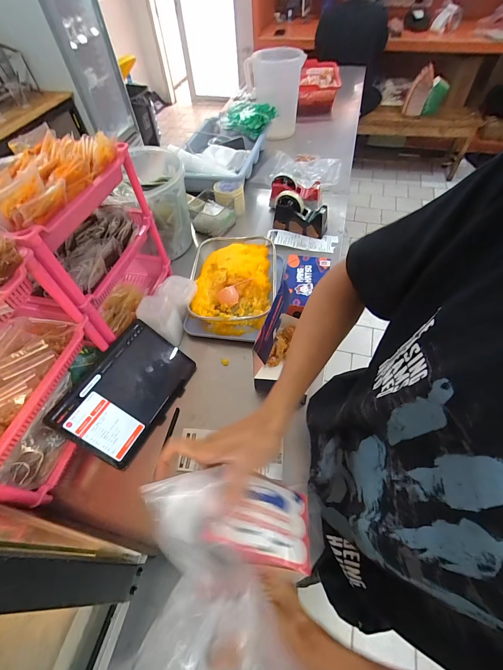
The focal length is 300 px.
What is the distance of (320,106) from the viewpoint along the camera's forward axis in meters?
1.482

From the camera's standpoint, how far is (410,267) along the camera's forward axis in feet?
1.009

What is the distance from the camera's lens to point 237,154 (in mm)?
1024

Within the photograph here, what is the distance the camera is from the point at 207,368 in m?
0.674

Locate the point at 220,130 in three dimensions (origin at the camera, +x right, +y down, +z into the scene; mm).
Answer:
(-125, -831, 1205)

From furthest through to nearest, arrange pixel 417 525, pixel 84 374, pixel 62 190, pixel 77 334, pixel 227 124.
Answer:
pixel 227 124, pixel 84 374, pixel 77 334, pixel 62 190, pixel 417 525

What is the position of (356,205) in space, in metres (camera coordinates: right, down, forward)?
(0.867, -1.068, 2.448)

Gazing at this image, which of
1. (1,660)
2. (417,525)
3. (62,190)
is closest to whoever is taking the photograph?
(417,525)

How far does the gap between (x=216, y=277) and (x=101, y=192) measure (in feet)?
0.975

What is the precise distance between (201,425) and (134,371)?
177mm

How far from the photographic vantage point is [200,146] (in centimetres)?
117.0

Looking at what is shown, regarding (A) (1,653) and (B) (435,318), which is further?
(A) (1,653)

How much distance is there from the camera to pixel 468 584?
0.703ft

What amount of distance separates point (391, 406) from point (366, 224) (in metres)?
2.261

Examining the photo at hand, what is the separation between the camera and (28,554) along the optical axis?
256mm

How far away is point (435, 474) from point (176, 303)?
1.906 feet

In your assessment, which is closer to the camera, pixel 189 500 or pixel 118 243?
pixel 189 500

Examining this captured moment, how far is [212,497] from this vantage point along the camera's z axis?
0.273 metres

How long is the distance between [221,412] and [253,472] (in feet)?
1.076

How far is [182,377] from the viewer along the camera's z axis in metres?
0.655

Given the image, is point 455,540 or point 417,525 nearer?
point 455,540

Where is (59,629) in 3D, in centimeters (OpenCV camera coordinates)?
(-21.1, 32.4, 32.5)

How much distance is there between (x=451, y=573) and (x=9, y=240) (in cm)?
59.1
